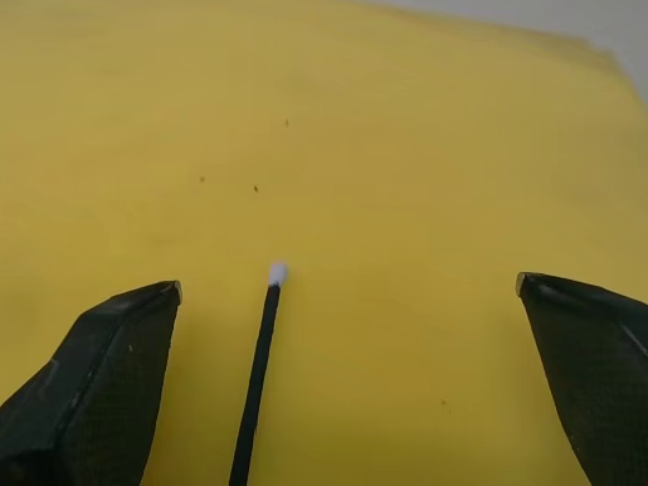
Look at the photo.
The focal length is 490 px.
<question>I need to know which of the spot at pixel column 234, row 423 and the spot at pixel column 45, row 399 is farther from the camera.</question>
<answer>Looking at the spot at pixel column 234, row 423 and the spot at pixel column 45, row 399, the one further back is the spot at pixel column 234, row 423.</answer>
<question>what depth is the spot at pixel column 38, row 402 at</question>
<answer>From the viewpoint of this photo, the spot at pixel column 38, row 402 is 6.0 cm away.</answer>
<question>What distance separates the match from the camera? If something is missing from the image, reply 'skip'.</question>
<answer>The match sits 11.2 cm from the camera.</answer>
